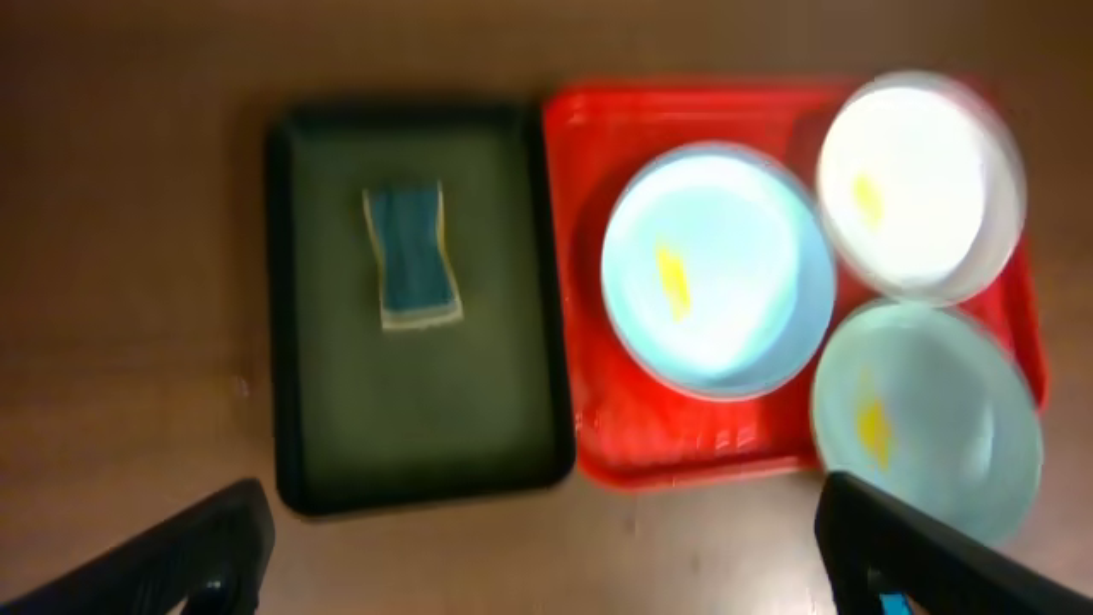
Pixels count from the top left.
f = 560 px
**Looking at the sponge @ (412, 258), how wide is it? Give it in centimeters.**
4.6 cm.

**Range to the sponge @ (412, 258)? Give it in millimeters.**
378 mm.

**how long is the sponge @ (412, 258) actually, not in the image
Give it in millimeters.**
98 mm.

